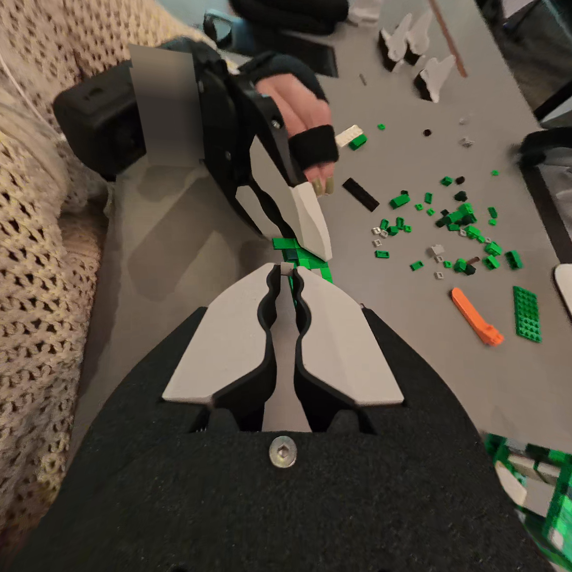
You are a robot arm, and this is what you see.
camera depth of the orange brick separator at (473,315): 26.9 centimetres
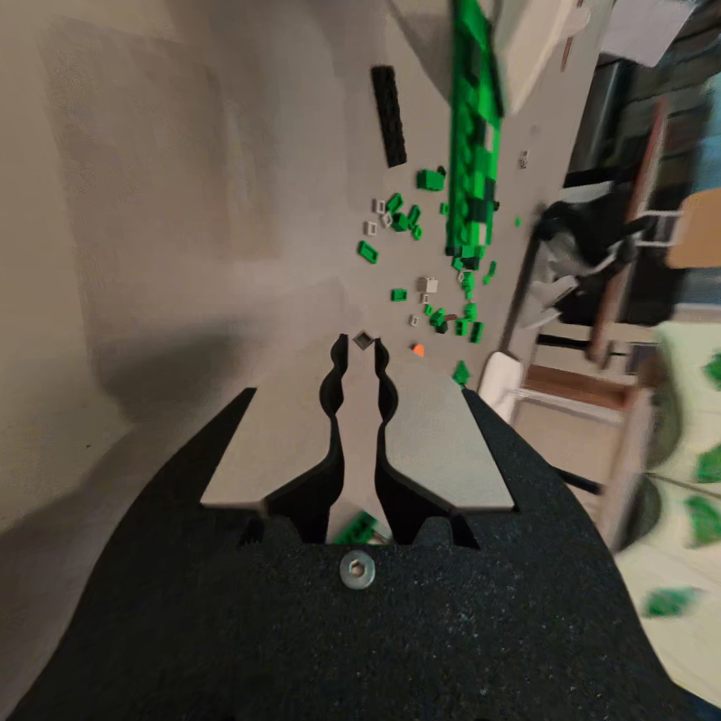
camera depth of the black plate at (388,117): 18.0 centimetres
